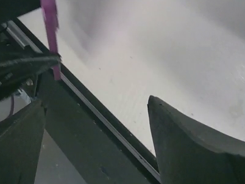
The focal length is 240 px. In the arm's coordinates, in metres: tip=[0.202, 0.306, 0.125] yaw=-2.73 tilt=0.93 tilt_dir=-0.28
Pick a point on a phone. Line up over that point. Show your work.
Phone: at (47, 2)
Going straight down, the gripper lands at: (185, 62)
Offset right in the image ≈ -0.058 m
Offset up in the image ≈ 0.057 m
Image right, in the arm's axes = (cos(yaw), sin(yaw)) = (cos(-2.73), sin(-2.73)) = (-0.916, -0.400)
Image up, in the arm's axes = (-sin(yaw), cos(yaw)) = (0.400, -0.916)
Move = offset right × image right + offset up × image up = -0.058 × (-0.916, -0.400) + 0.057 × (0.400, -0.916) = (0.076, -0.029) m
New position = tip + move = (0.202, 0.306) + (0.076, -0.029) = (0.278, 0.277) m
Length of the move = √(0.076² + (-0.029)²) = 0.081 m
Lined up before the move (within 0.02 m)? 0.081 ≥ 0.02, so no
